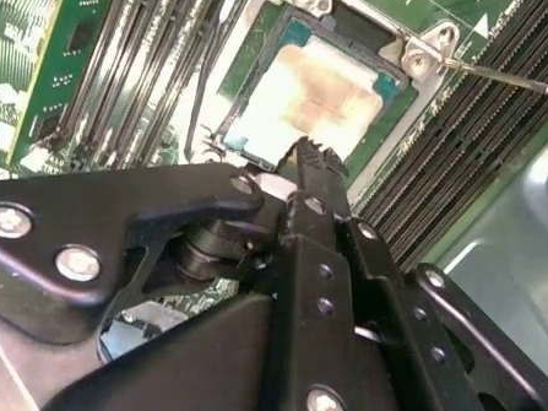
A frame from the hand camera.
Operator: How far does the surface at (528, 319) lie from the point of view of this shot, in cm?
Robot: 17 centimeters
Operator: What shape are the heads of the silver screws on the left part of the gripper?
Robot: The screw heads are round.
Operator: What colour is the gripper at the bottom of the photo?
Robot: The gripper is black.
Operator: camera to the cpu seen at (309, 93) distance pls
Report lengths in cm.
Robot: 17 centimeters
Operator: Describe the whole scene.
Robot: A dark mechanical gripper reaches over a green circuit board. Near its tip is a shiny metal processor with a brownish smear on top, and rows of long dark slots run along both sides of it. A smooth grey metal surface is visible at the right.
Operator: Tell me the distance between the surface at (45, 15) and the cpu seen at (309, 93). Report lengths in cm.
Robot: 9 centimeters
